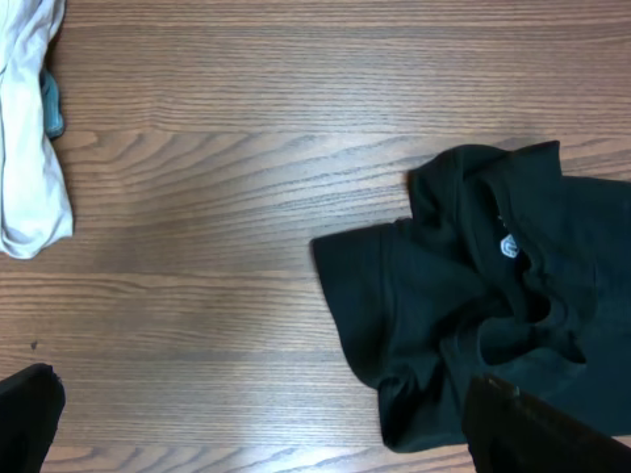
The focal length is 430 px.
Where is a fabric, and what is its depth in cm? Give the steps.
Location: (53, 117)
Opposite edges: (50, 73), (54, 136)
Size in pixels = √((54 - 50)² + (136 - 73)²) = 63 px
Physical size ≈ 5.4 cm
Depth = focal length · physical size / size in pixels = 430 · 5.4 / 63 = 36.9 cm
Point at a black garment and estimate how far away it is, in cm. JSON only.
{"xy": [517, 284], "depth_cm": 35.8}
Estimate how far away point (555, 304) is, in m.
0.354
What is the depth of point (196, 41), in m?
0.362
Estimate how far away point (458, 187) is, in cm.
35.2
